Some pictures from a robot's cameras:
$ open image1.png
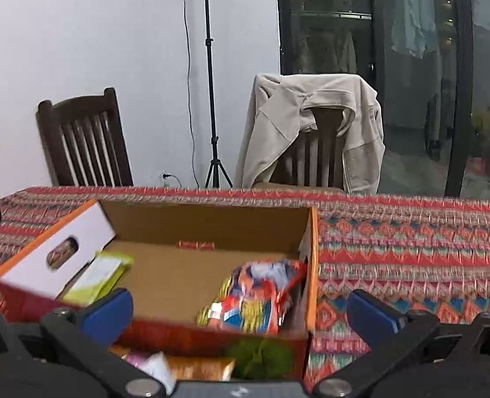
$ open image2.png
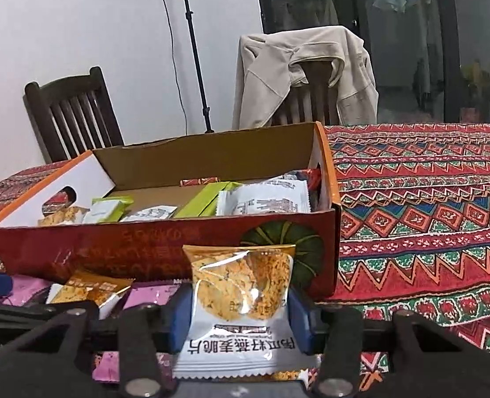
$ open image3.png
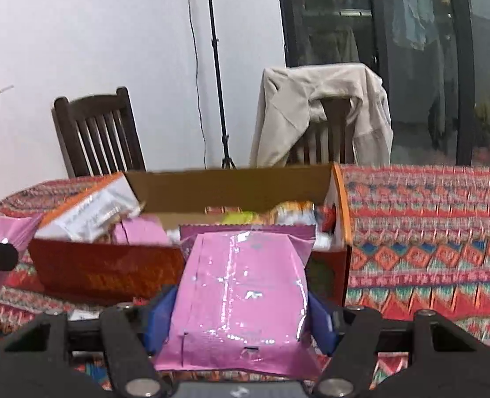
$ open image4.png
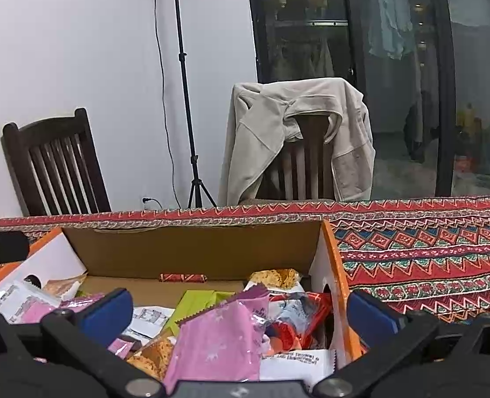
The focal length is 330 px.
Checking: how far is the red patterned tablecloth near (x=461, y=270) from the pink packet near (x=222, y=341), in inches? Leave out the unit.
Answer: 12.0
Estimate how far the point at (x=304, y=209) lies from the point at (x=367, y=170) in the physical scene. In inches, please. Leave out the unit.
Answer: 27.3
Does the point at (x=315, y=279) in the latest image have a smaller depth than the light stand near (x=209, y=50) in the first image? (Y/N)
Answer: Y
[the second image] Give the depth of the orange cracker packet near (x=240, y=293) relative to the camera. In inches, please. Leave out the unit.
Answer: 5.3
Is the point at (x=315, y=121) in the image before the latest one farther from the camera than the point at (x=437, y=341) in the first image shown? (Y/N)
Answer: Y
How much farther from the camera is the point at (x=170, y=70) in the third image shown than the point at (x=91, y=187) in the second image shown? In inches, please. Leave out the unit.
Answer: 44.5
